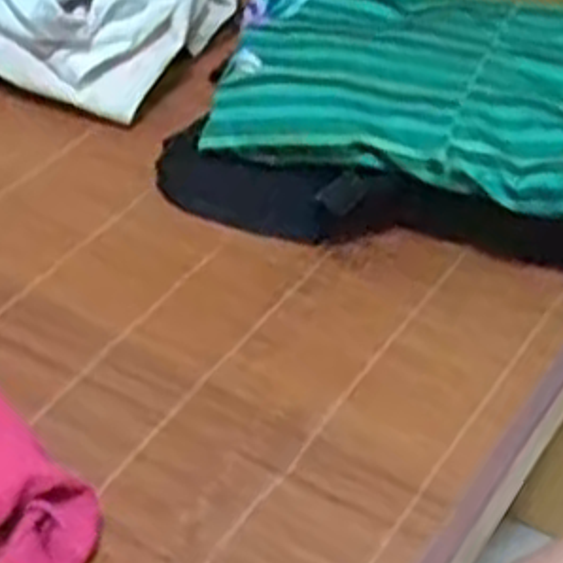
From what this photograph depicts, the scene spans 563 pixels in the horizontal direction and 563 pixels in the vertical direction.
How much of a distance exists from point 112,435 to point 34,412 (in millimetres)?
40

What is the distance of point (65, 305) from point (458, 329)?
206 mm

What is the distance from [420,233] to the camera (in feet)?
2.189

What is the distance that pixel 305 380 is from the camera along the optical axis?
0.595 meters

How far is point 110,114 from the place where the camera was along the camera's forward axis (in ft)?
2.521

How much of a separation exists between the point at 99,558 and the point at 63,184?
11.08 inches

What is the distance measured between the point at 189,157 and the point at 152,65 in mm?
85

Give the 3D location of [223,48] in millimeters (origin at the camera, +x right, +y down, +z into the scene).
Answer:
(-37, -151, 805)

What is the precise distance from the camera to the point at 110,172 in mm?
739

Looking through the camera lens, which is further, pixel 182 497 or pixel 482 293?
pixel 482 293

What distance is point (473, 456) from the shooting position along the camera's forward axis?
0.557 meters

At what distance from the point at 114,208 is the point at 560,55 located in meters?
0.267

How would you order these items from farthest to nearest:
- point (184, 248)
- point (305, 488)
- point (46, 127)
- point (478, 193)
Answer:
point (46, 127)
point (184, 248)
point (478, 193)
point (305, 488)

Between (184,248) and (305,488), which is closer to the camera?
(305,488)

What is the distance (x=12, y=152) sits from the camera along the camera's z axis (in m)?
0.758

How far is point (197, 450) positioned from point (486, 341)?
0.519 ft

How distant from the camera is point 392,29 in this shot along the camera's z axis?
699 mm

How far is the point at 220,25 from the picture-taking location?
83.0 cm

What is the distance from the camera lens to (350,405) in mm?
579

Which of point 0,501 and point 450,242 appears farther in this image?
point 450,242

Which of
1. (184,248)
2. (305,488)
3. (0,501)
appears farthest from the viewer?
(184,248)

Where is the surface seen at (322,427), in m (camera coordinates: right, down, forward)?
(0.019, 0.069, 0.570)

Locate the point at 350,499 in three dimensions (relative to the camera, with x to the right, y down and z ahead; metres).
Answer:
(0.031, 0.098, 0.541)
